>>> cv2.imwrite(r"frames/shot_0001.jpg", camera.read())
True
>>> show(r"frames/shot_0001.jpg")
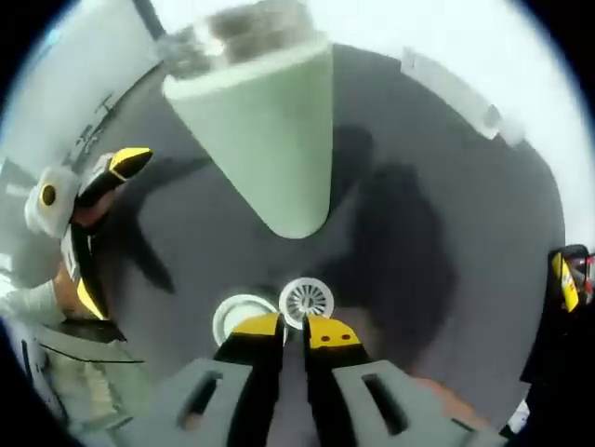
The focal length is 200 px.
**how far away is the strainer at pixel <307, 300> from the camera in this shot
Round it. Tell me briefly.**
Roughly 15cm.

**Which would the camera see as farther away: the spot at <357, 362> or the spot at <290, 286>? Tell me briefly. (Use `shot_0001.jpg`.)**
The spot at <290, 286>, I'd say.

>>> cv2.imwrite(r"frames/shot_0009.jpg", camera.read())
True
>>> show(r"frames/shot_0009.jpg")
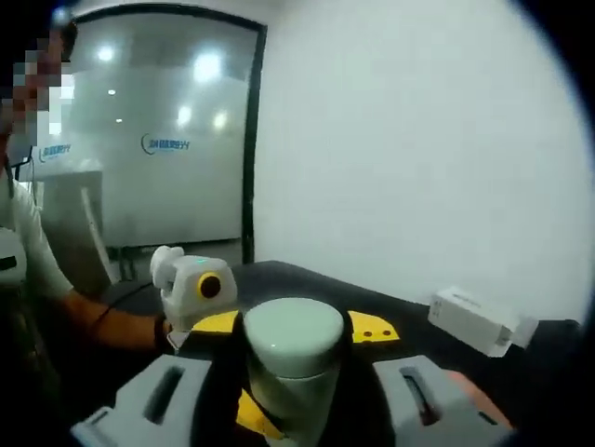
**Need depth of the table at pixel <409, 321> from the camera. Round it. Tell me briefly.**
Close to 32cm.

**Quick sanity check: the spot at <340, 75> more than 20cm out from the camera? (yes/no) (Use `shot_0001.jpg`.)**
Yes

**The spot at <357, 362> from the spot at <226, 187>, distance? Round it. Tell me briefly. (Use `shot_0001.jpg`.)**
I get 19cm.

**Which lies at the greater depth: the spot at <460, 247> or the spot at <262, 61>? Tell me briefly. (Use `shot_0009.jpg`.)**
The spot at <262, 61> is further away.

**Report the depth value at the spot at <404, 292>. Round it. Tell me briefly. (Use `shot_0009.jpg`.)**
Roughly 43cm.

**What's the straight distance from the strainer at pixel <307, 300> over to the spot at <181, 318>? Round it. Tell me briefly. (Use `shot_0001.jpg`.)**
Straight line: 13cm.

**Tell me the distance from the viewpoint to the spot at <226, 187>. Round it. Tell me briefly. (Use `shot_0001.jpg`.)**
20cm or so.

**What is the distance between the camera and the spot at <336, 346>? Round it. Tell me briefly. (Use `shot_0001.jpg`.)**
That's 8cm.

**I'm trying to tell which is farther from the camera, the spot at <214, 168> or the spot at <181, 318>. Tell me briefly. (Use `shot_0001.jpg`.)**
I think the spot at <214, 168>.

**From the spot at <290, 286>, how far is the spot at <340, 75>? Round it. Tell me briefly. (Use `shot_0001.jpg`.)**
Best guess: 31cm.

